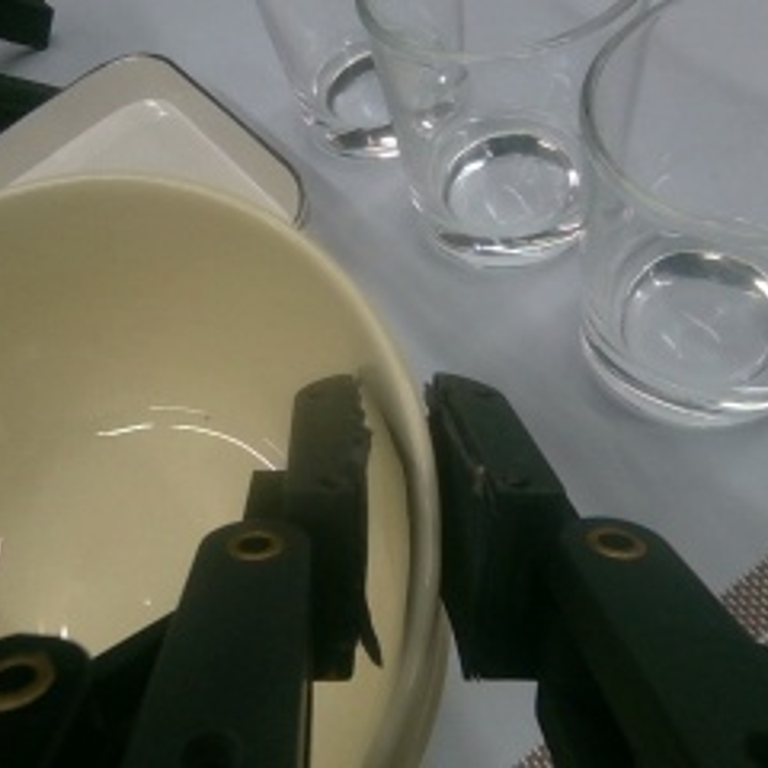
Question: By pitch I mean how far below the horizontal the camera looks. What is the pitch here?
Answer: roughly 60 deg

